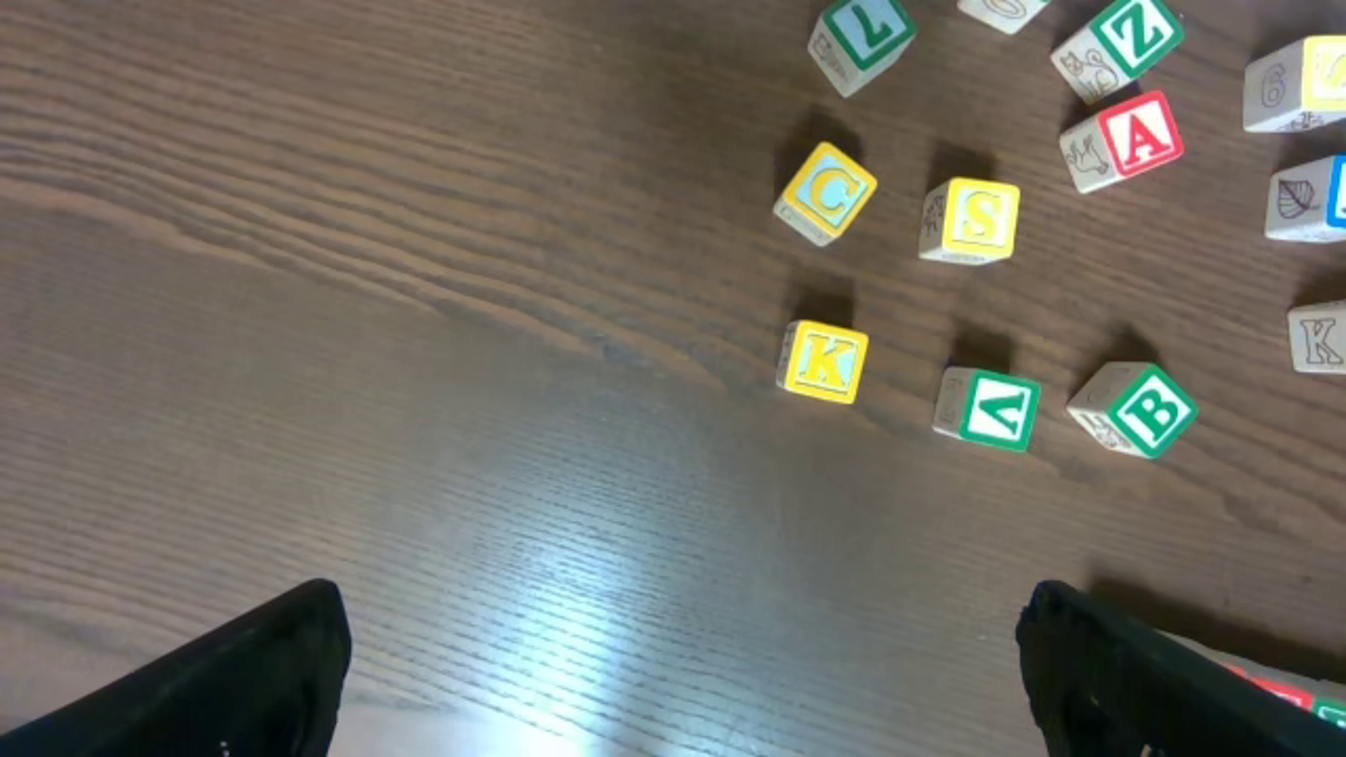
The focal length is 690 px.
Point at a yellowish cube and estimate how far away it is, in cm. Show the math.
Pixel: (825, 348)
Endpoints: (783, 352), (861, 370)
Span in the image = √((861 − 783)² + (370 − 352)²) = 80 px
True span ≈ 3.3 cm
Depth = focal length × true span ÷ span in the image = 690 × 3.3 ÷ 80 = 28.5 cm
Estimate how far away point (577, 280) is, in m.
0.315
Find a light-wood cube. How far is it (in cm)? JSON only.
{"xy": [970, 219], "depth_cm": 28.3}
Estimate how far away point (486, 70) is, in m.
0.311
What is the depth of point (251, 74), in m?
0.311
